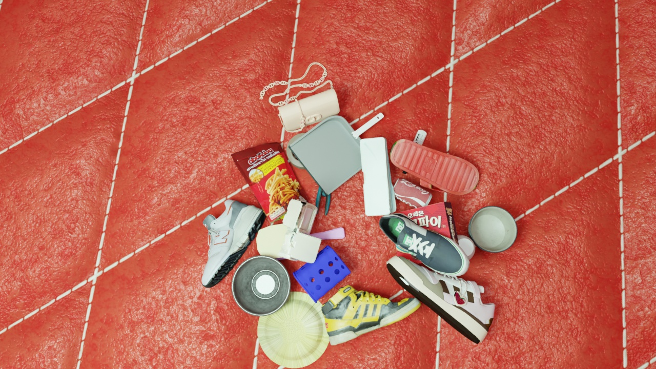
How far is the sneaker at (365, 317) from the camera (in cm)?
114.4
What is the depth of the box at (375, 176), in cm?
119.0
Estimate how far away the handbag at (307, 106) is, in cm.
124.7
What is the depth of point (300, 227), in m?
1.05
